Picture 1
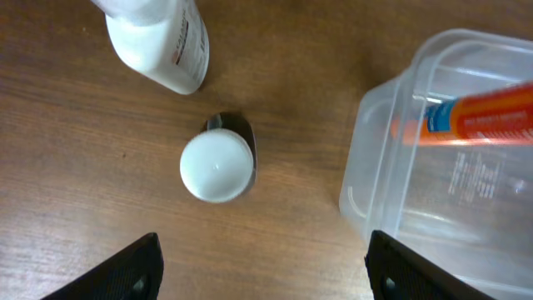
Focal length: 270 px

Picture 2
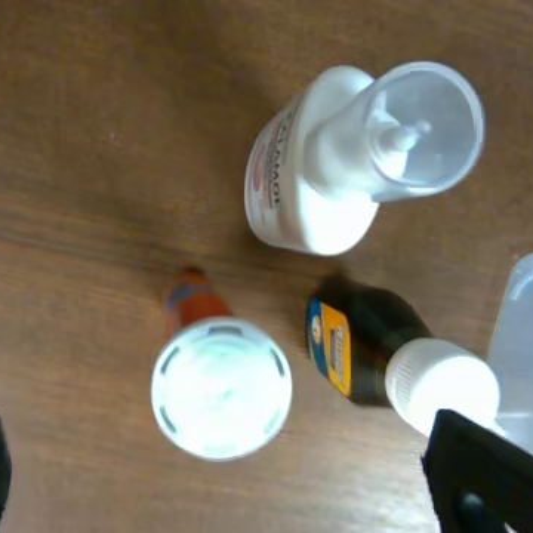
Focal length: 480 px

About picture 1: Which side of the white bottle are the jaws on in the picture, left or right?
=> right
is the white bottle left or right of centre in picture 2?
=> right
